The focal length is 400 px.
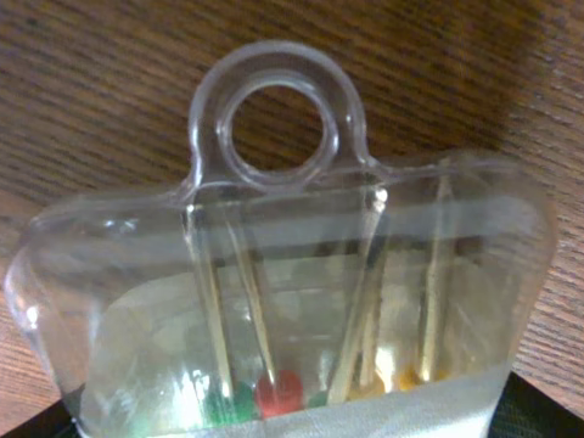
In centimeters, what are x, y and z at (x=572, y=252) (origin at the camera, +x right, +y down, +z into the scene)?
(5.9, 0.7, 8.1)

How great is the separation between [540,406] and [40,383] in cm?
11.9

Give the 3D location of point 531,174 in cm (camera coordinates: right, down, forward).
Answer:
(4.4, -0.8, 7.2)

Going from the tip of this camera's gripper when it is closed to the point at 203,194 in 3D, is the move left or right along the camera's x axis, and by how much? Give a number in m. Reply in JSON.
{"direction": "left", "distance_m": 0.018}

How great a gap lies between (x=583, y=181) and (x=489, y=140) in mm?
21

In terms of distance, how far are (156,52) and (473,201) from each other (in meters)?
0.06

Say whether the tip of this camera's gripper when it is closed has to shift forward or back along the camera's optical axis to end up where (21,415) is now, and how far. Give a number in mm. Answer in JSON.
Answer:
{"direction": "forward", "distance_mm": 21}

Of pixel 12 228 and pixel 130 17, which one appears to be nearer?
pixel 130 17

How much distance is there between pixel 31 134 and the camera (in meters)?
0.07

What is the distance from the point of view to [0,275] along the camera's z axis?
0.292 feet

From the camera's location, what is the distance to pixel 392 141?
0.07 metres

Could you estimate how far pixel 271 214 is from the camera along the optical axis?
0.07m

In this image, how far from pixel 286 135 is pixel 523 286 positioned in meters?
0.06

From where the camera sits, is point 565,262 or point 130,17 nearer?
point 130,17

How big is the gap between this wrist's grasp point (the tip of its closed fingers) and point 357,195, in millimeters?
46

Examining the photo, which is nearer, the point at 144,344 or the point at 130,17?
the point at 130,17

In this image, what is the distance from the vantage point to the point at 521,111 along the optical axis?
0.218 ft

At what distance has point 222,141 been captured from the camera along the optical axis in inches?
2.79

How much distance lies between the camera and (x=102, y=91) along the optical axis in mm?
67

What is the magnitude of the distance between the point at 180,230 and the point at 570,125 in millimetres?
73

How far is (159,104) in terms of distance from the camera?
6.8cm

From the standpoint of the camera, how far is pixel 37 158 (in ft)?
0.24

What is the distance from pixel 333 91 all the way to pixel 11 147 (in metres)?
0.06

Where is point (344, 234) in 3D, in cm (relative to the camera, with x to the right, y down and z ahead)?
(1.0, 0.3, 7.6)

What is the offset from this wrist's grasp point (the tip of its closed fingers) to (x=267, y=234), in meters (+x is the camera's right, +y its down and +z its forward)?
(-0.006, -0.032, -0.020)
